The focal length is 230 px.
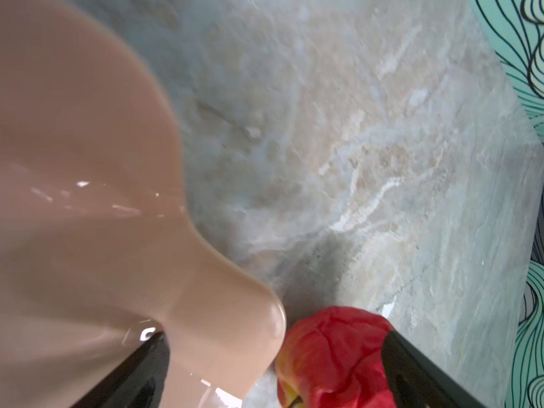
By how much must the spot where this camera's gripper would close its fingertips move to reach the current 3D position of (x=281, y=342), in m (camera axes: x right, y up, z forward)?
(0.005, -0.023, 0.040)

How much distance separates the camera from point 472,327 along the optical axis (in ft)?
1.10

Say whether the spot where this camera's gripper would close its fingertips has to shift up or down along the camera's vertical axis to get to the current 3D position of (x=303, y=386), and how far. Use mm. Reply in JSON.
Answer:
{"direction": "down", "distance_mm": 28}

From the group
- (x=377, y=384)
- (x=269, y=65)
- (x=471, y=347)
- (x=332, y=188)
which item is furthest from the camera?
(x=471, y=347)

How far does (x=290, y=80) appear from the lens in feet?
0.43

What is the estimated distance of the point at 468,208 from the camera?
11.37 inches

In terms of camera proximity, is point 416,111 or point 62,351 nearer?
point 62,351

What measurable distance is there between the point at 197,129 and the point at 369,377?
0.13 metres

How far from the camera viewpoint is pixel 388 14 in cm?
17.4

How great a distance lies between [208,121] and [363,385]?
0.13 metres

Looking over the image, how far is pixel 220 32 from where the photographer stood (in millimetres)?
110

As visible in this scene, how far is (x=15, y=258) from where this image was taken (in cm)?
7.6

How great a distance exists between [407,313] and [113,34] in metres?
0.29

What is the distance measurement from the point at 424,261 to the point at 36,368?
28.9 centimetres

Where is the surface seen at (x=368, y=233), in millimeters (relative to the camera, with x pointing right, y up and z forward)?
(77, -22, 181)

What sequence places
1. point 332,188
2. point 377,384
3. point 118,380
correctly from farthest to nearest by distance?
1. point 332,188
2. point 377,384
3. point 118,380

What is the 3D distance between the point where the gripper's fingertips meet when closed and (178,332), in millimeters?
48

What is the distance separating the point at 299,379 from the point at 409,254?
165 mm

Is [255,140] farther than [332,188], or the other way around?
[332,188]

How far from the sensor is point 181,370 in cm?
11.1

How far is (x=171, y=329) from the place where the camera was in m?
0.11

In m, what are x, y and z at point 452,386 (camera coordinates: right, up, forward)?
(0.052, -0.049, 0.064)

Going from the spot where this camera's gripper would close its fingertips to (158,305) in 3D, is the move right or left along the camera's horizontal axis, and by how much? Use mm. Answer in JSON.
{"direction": "left", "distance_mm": 51}

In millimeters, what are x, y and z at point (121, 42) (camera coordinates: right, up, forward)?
(-57, 58, 90)

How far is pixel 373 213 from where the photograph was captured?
0.601 feet

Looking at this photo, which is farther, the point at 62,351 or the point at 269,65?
the point at 269,65

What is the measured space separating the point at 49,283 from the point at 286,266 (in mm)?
106
